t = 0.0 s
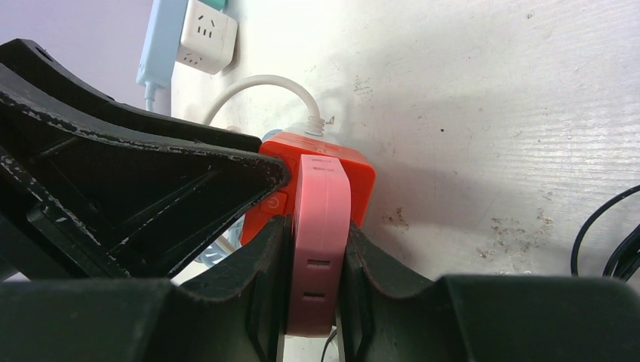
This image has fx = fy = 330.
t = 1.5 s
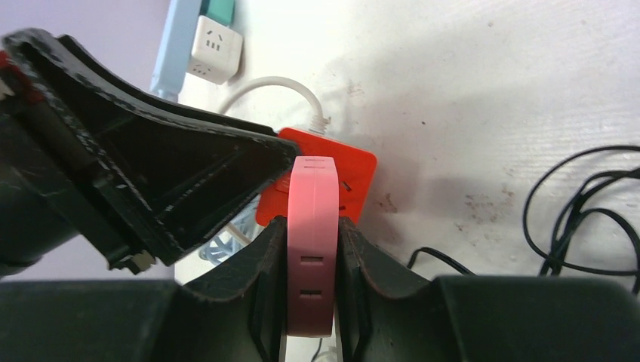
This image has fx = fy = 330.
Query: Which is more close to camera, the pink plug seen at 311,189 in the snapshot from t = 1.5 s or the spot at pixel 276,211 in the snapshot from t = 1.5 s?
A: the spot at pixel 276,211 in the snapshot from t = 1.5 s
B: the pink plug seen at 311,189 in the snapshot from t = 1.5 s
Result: B
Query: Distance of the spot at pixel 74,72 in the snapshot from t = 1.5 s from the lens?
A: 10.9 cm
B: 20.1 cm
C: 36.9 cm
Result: A
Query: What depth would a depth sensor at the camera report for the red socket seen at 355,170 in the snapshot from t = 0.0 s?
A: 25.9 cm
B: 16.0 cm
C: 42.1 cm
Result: B
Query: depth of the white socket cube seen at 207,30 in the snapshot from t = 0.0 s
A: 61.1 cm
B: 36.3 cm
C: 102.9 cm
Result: B
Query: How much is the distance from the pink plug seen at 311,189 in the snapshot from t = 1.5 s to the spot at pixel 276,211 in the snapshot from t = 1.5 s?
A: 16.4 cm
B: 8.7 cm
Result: B
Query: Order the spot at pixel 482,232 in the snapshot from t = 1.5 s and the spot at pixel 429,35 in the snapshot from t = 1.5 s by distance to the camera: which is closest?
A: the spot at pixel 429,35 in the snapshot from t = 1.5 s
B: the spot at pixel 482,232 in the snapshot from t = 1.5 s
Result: B
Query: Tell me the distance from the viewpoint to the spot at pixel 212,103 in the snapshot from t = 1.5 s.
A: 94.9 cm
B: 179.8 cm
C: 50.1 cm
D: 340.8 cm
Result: C
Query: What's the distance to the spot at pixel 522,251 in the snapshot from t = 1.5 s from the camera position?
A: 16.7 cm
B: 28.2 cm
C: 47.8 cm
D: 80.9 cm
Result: A
